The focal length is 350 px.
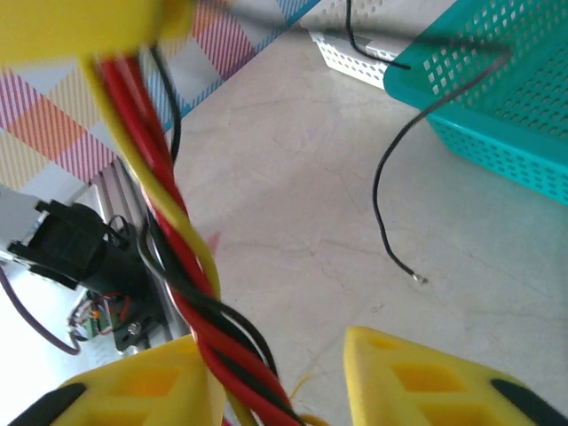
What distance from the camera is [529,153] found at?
21.0 centimetres

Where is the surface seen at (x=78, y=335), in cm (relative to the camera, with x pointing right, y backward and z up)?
(-26.8, -46.1, -16.2)

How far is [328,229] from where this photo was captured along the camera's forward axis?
375 millimetres

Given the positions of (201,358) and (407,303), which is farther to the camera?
(407,303)

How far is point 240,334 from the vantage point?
0.069 metres

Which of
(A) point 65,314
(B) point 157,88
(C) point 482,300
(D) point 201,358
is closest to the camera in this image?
(D) point 201,358

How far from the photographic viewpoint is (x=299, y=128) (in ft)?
1.591

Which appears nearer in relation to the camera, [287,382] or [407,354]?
[407,354]

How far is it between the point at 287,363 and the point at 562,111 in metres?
0.344

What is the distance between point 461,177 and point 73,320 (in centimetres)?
50.0

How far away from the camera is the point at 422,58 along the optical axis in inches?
12.06

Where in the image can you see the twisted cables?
(182,266)

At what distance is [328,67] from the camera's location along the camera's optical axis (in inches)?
20.75

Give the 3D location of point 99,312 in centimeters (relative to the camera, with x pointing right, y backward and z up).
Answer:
(-23.6, -45.3, -12.9)

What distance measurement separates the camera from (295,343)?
324mm

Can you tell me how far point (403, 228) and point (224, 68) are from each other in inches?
20.83

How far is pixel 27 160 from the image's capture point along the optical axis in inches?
24.31

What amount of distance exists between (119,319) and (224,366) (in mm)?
424
